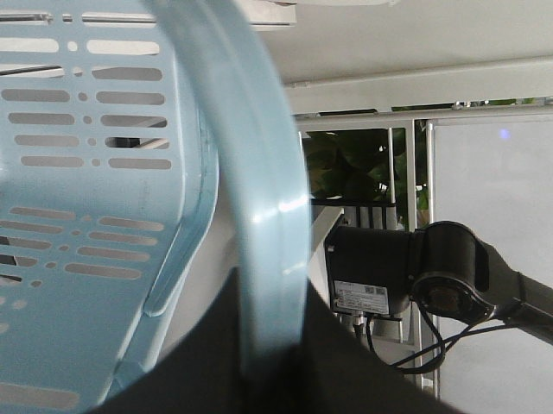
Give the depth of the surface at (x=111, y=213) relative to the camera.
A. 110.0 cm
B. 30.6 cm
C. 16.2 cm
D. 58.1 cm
B
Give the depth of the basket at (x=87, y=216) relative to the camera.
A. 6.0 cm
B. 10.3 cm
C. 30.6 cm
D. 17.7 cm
C
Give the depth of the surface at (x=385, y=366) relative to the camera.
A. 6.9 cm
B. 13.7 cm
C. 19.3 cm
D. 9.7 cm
A
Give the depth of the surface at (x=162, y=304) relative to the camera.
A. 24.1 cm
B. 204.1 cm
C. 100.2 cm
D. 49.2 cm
A
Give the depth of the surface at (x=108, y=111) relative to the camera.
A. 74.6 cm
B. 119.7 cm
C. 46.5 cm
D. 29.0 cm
D
